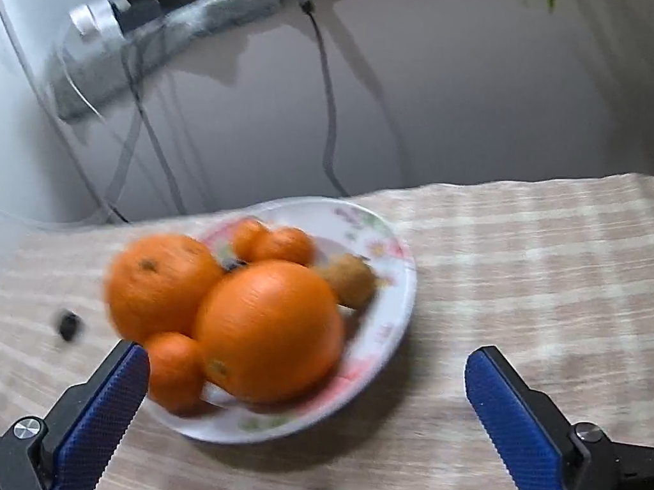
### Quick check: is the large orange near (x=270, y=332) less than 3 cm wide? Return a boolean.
False

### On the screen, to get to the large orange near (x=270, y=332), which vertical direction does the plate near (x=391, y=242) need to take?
down

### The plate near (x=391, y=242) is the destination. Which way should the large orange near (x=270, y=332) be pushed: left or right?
right

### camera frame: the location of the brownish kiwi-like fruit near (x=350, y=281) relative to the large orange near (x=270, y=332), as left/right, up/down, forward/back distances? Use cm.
right by 3.9, up by 1.7, forward by 4.6

